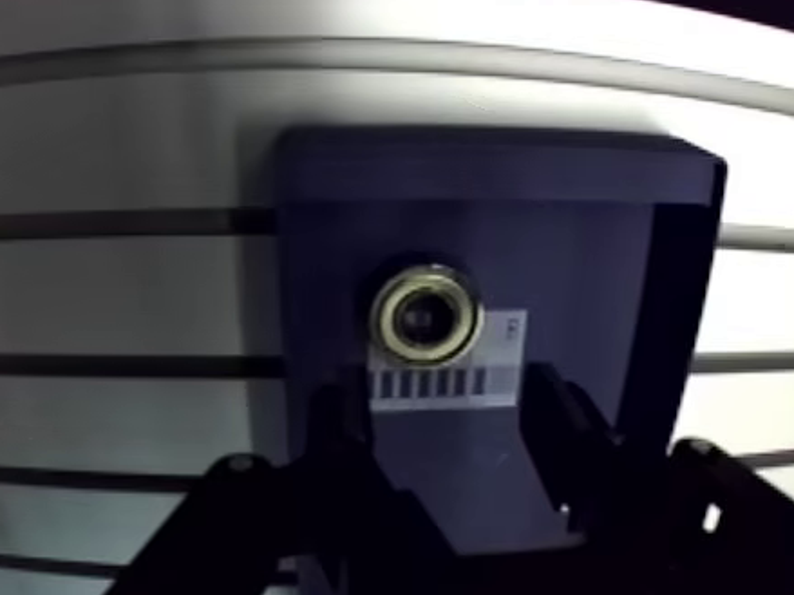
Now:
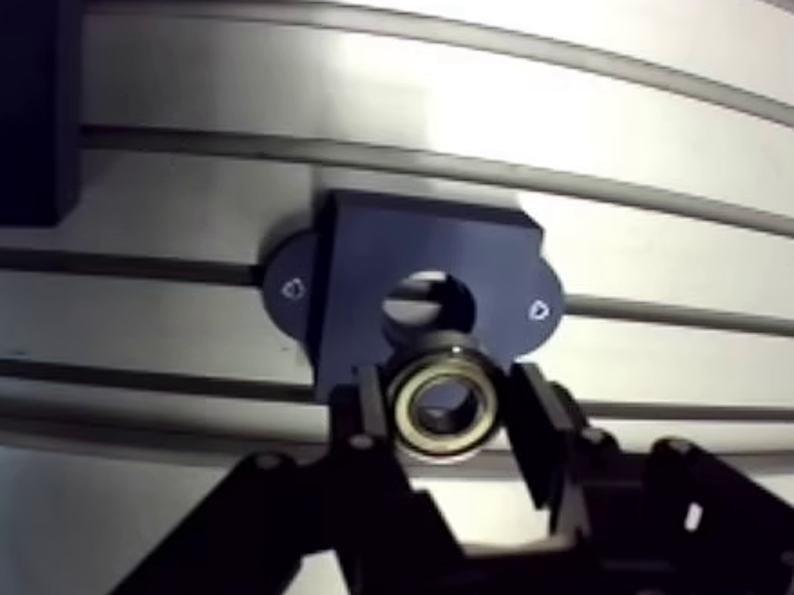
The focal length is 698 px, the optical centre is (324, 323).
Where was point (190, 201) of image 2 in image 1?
hidden
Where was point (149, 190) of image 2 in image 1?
hidden
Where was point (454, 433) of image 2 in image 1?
moved
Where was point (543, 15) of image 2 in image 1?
out of view
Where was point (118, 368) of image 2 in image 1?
out of view
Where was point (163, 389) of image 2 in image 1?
out of view
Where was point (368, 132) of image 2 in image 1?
hidden
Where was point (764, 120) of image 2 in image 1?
out of view
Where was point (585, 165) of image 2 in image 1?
out of view
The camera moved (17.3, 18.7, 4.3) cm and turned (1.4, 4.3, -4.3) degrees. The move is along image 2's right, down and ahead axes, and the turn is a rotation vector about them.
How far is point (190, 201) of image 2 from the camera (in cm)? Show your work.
In image 1: hidden, so can't triangulate
Depth ≈ 25.0 cm
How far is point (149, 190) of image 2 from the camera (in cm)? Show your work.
In image 1: hidden, so can't triangulate
Depth ≈ 24.7 cm
